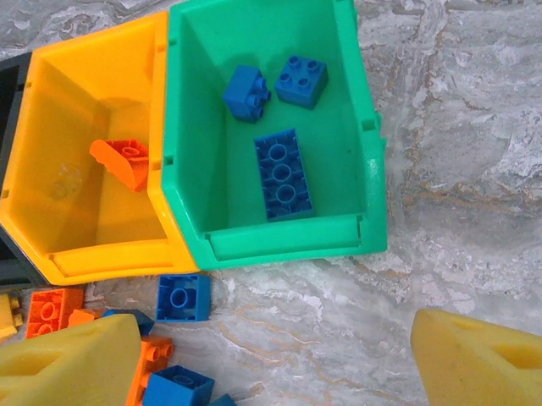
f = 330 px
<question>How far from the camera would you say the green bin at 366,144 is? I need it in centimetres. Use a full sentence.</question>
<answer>The range from the camera to the green bin at 366,144 is 16.4 cm.</answer>
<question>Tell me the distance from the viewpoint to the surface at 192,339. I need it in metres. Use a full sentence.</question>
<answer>The surface at 192,339 sits 0.238 m from the camera.</answer>
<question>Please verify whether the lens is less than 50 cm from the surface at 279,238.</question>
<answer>Yes.</answer>
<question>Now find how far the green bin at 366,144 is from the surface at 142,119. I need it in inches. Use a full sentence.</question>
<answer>The distance of the surface at 142,119 from the green bin at 366,144 is about 8.9 in.</answer>
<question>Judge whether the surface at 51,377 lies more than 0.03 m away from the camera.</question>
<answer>Yes.</answer>
